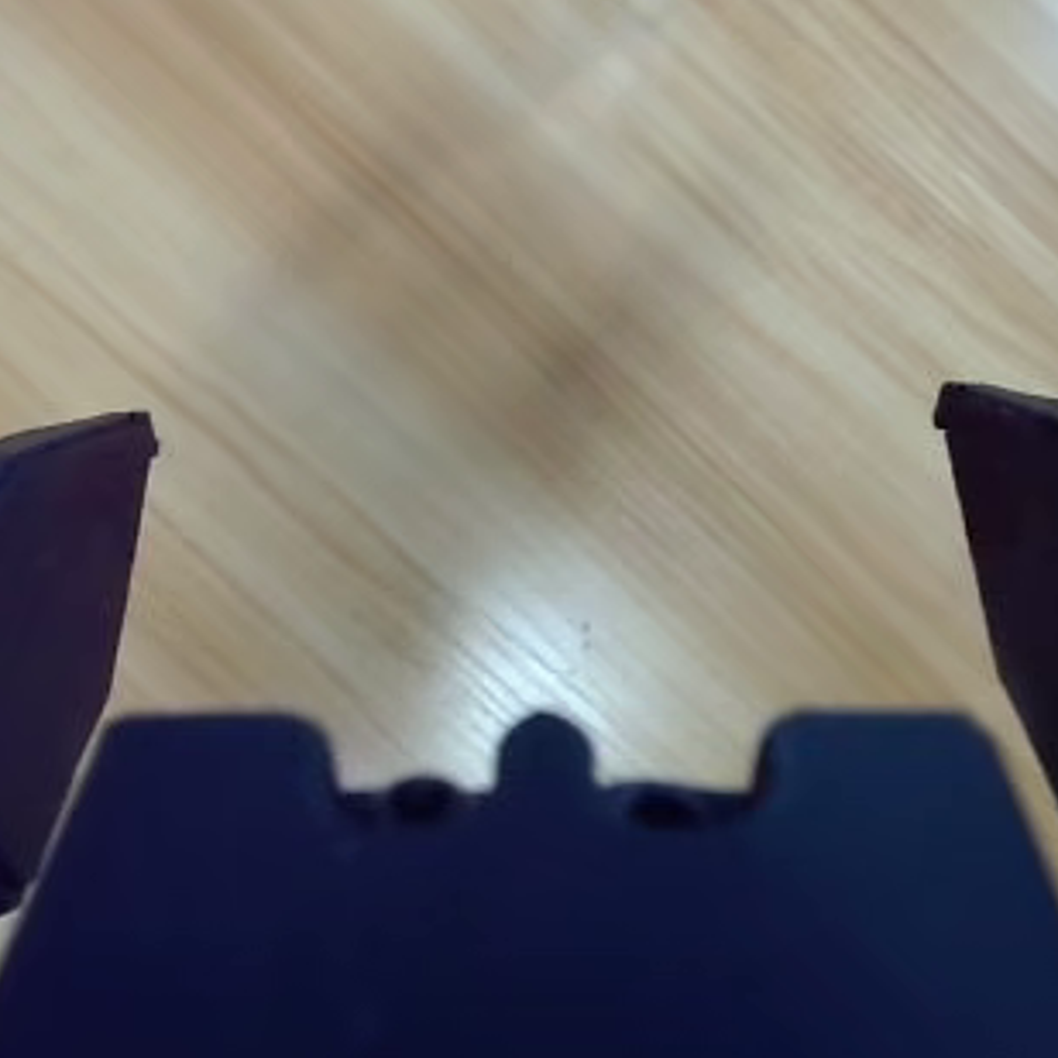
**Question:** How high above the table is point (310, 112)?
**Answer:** roughly 0.0 centimeters

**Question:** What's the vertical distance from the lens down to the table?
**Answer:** roughly 29.5 centimeters

